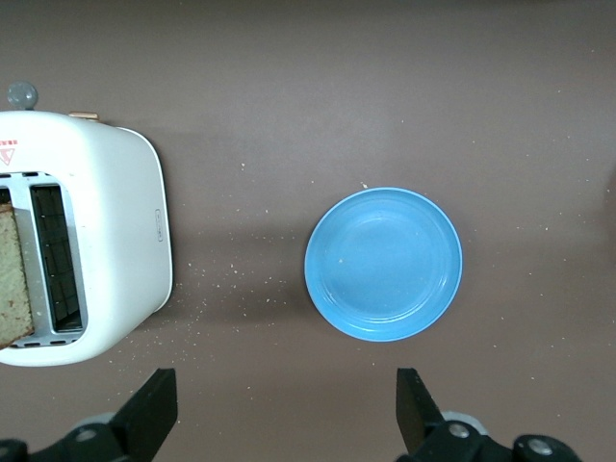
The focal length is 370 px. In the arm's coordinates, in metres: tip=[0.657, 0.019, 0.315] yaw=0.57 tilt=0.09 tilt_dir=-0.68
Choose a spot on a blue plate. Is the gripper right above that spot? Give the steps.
Blue plate: at (384, 265)
Where the gripper would land: (296, 240)
Offset right in the picture ≈ 0.114 m
Offset up in the picture ≈ -0.034 m
Picture right, in the arm's axes = (cos(yaw), sin(yaw)) = (cos(0.57), sin(0.57)) = (0.842, 0.540)
Picture up, in the arm's axes = (-sin(yaw), cos(yaw)) = (-0.540, 0.842)
Move = offset right × picture right + offset up × picture up = 0.114 × (0.842, 0.540) + (-0.034) × (-0.540, 0.842) = (0.114, 0.033) m
New position = tip + move = (0.657, 0.019) + (0.114, 0.033) = (0.771, 0.052) m
Length of the move = √(0.114² + 0.033²) = 0.119 m
Lined up (within 0.02 m)? 0.119 ≥ 0.02, so no
